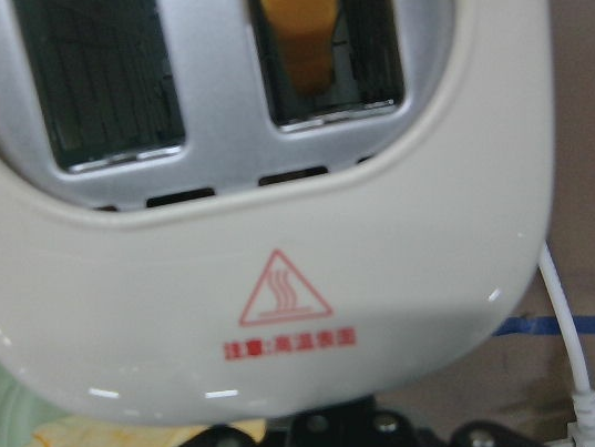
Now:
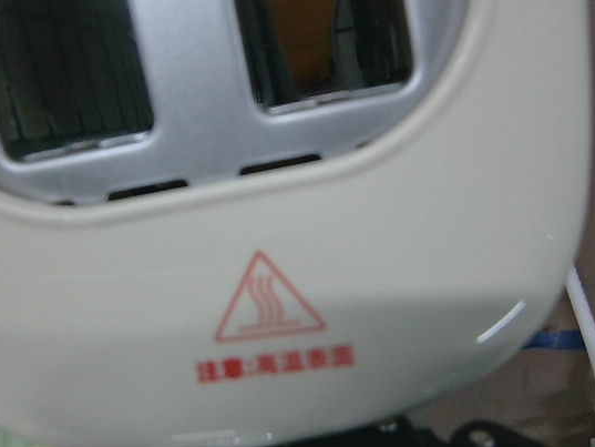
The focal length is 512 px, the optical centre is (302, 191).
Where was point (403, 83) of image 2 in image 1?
[397, 107]
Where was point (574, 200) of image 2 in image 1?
[540, 205]
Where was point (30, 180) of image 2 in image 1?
[79, 188]
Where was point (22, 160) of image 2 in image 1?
[70, 170]
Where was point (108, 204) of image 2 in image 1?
[148, 210]
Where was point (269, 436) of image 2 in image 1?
[284, 404]
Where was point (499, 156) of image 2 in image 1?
[477, 169]
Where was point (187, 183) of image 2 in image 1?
[214, 192]
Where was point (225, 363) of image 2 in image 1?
[248, 343]
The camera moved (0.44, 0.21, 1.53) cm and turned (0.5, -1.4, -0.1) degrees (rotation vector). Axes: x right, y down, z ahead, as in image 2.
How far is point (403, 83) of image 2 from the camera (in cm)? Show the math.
Same point in image 1: (397, 107)
Lens distortion: small
With the camera's turn undone = (397, 107) rotated by (-0.5, 1.4, 0.1) degrees = (410, 111)
Shift in y = 111 - 83 = 28 px
Pixels from centre = 111 - 191 = -80 px
Depth = (focal length * move down - pixels from centre * move ahead) / shift = (512 * 0.21 - (-80) * 1.53) / 28 = (107.52 - (-122.4)) / 28 = 229.92 / 28 = 8.2 cm
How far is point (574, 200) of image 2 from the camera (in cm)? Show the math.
Same point in image 1: (540, 205)
Lens distortion: small
With the camera's turn undone = (540, 205) rotated by (-0.5, 1.4, 0.1) degrees = (555, 210)
Shift in x = 555 - 574 = -19 px
Pixels from centre = 555 - 302 = 253 px
Depth = (focal length * move right - pixels from centre * move ahead) / shift = (512 * 0.44 - 253 * 1.53) / (-19) = (225.28 - 387.09) / (-19) = -161.81 / (-19) = 8.5 cm
